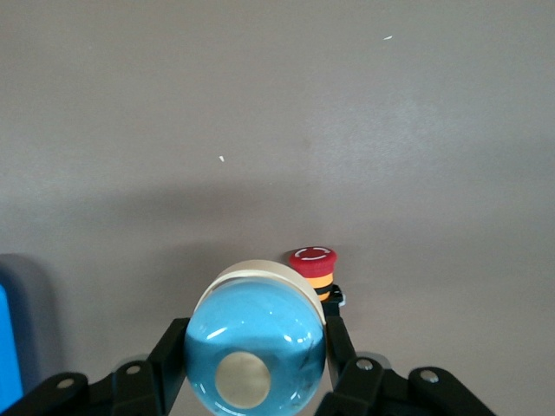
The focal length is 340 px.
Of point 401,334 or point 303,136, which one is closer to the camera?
point 303,136

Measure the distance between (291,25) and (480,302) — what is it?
288 mm

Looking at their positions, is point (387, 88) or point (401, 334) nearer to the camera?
point (387, 88)

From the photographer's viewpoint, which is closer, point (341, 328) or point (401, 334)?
point (341, 328)

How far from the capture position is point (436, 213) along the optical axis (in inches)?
11.31

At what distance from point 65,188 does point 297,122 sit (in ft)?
0.665

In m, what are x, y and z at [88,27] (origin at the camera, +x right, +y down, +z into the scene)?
(-0.153, -0.146, 0.266)

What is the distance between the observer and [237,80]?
0.272m

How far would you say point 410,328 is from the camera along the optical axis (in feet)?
0.979

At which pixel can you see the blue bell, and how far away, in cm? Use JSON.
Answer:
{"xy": [255, 340], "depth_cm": 11.9}

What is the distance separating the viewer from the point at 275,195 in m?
0.284

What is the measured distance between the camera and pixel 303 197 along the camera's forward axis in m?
0.284

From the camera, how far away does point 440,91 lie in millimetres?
275

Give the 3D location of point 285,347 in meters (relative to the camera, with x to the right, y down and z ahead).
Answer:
(0.002, 0.050, 0.119)

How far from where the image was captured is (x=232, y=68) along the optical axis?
271 millimetres

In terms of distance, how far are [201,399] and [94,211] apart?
0.696ft

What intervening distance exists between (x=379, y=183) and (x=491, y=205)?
0.328 ft

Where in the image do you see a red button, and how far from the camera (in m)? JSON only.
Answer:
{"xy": [313, 262], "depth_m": 0.260}

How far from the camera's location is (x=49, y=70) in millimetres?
269
